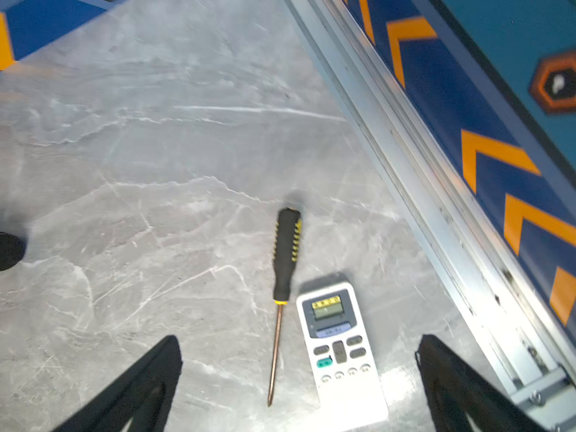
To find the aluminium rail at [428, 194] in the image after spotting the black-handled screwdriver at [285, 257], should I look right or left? Right
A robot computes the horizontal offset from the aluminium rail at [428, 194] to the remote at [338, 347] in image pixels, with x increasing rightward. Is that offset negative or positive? Negative
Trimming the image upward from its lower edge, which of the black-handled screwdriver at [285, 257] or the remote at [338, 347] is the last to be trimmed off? The black-handled screwdriver
